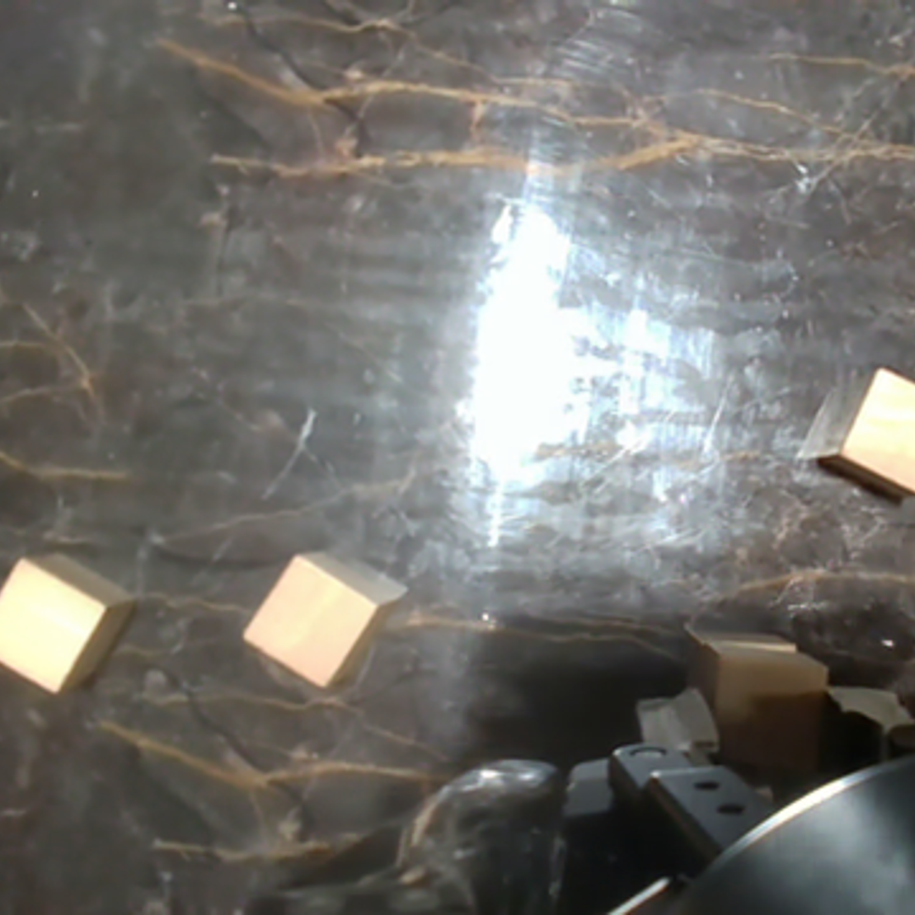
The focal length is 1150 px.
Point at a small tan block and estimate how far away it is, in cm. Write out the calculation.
Position in the image: (885, 430)
Opposite edges: (862, 479), (908, 382)
Apparent span = √((908 − 862)² + (479 − 382)²) = 107 px
True span ≈ 2.1 cm
Depth = focal length × true span / apparent span = 1150 × 2.1 / 107 = 22.6 cm
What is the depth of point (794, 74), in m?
0.25
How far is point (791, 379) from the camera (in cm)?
24.9
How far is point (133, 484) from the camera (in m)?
0.25
